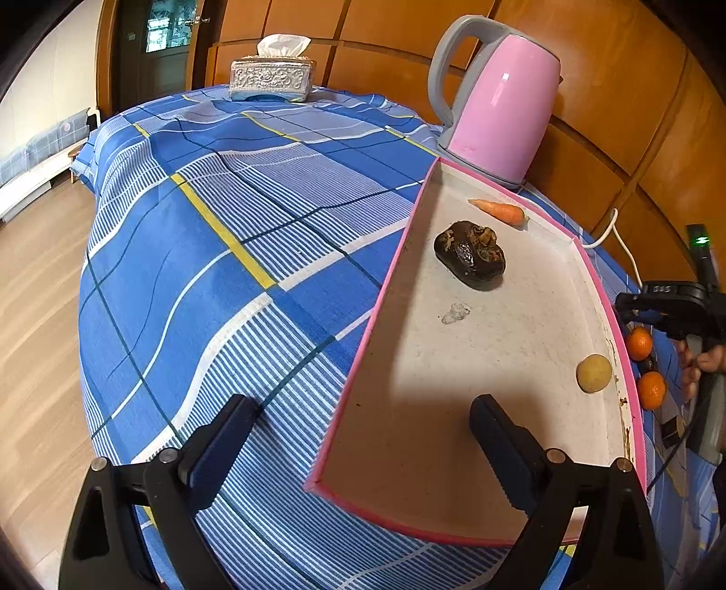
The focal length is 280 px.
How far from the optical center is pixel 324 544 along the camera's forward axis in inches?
3.48

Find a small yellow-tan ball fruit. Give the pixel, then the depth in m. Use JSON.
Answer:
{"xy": [593, 373], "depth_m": 0.131}

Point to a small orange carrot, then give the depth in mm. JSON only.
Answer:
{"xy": [499, 210], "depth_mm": 246}

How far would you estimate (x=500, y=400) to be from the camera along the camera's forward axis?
0.401 ft

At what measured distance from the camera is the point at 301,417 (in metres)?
0.106

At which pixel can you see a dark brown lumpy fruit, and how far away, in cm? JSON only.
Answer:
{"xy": [470, 254], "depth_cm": 15.6}

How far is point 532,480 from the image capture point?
57mm

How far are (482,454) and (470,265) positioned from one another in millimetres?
106

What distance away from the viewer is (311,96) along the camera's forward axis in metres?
0.472

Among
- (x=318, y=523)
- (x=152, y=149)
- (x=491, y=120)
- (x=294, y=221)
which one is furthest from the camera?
(x=491, y=120)

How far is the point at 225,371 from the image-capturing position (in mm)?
116

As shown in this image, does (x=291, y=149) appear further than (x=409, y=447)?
Yes

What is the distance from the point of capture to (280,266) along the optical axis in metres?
0.141

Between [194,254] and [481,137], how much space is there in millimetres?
360

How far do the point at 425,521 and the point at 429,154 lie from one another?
15.48 inches

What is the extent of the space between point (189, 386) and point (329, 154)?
25.9 centimetres

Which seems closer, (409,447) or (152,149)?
(409,447)

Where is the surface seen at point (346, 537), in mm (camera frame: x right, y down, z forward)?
(-6, 94, 90)

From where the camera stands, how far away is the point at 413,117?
1.500 feet

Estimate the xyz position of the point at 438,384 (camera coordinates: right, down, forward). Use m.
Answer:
(0.035, 0.031, 0.120)
